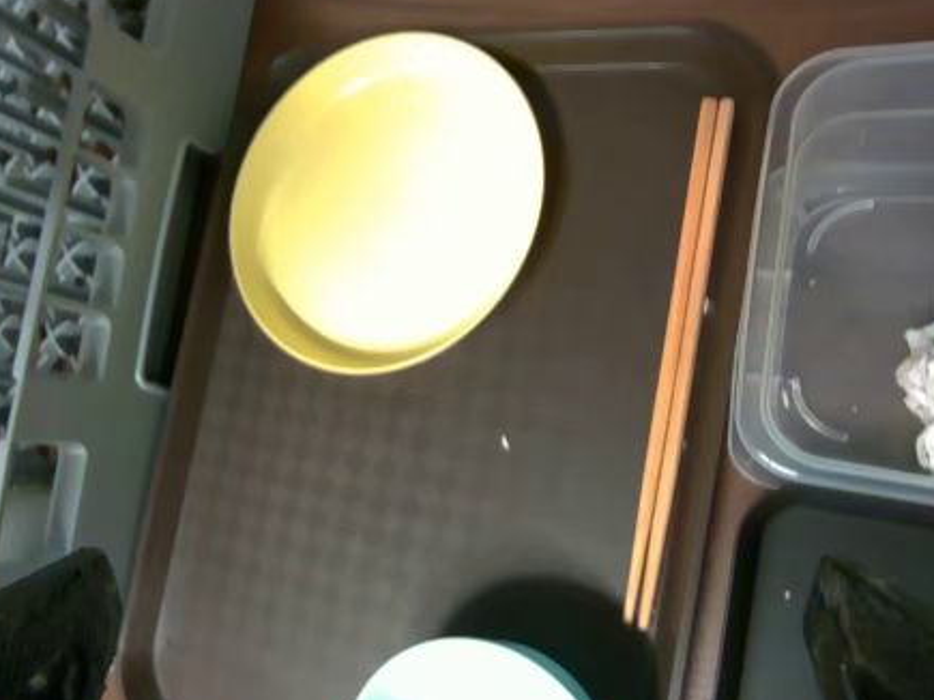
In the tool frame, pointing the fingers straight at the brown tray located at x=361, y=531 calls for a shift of 1.9 in to the left and 6.3 in down.
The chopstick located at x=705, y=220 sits 10.5 in from the gripper's fingertips.
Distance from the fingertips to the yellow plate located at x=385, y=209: 12.3 in.
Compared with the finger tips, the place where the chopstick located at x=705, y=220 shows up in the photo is higher.
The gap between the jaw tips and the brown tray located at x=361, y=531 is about 10.9 in.
